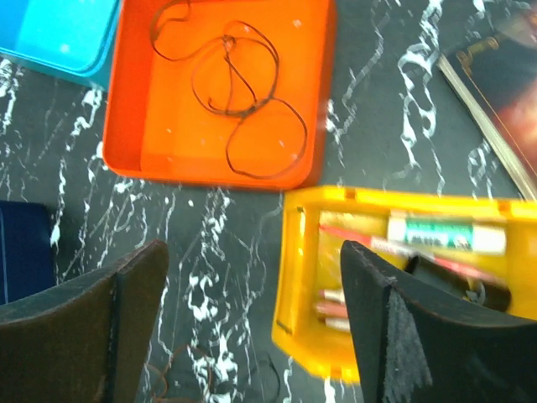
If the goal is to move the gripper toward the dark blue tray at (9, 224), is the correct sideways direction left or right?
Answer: left
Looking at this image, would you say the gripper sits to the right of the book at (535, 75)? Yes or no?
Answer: no
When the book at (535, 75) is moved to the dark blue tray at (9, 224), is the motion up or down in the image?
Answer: down
